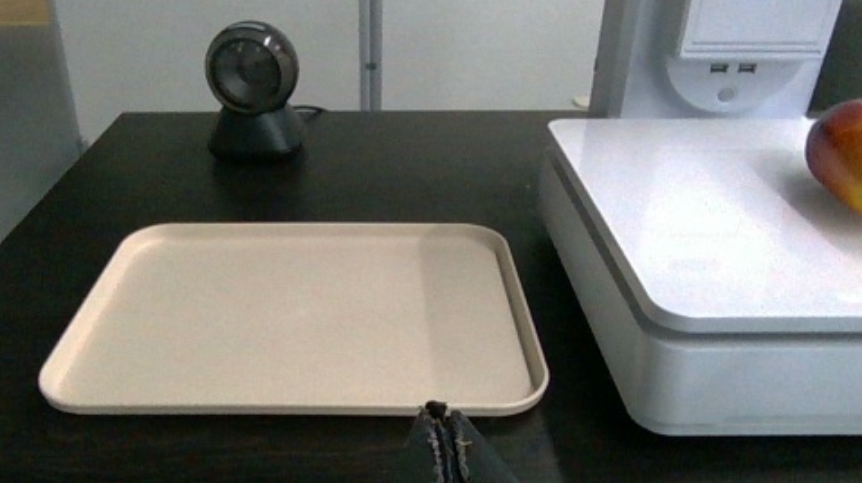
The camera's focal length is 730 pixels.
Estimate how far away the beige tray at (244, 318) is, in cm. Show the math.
Real span ≈ 30.1 cm
Edge pixels: (75, 318), (529, 320)
Span in the image = sqrt((529 - 75)^2 + (320 - 318)^2) = 454 px
Depth = focal length * real span / span in the image = 730 * 30.1 / 454 = 48.4 cm
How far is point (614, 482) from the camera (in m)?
0.372
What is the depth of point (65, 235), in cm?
61.1
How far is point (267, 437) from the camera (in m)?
0.406
